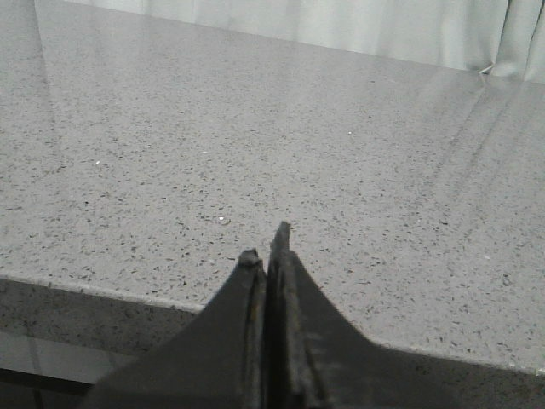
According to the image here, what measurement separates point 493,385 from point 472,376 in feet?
0.04

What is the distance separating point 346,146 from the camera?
36.5cm

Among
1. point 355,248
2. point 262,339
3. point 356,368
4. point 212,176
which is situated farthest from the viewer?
point 212,176

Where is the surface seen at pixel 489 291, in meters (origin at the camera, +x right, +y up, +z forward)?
(0.115, -0.056, 0.224)

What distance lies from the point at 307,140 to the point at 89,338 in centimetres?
23.5

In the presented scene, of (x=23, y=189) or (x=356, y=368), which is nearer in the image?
(x=356, y=368)

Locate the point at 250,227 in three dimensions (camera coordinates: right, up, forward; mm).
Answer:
(-13, -24, 243)

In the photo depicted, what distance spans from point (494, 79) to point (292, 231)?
0.61 meters

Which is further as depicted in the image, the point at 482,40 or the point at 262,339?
the point at 482,40

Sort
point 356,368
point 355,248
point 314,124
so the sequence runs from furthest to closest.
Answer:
point 314,124
point 355,248
point 356,368

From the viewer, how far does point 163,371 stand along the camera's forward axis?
61 millimetres

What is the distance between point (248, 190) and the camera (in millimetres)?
278

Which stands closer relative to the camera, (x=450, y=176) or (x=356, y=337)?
(x=356, y=337)

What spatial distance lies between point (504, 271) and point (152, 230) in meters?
0.20

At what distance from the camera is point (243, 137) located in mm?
351

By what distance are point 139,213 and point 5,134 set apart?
0.14 m

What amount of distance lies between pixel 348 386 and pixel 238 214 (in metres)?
0.20

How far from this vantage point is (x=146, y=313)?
18.8 cm

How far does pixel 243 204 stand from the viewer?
0.26 m

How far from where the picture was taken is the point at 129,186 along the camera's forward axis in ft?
0.86

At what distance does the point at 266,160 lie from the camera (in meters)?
0.32

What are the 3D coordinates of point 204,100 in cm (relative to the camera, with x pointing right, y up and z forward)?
(-6.8, 8.4, 41.5)

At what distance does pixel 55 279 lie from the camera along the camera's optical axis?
18.8 cm
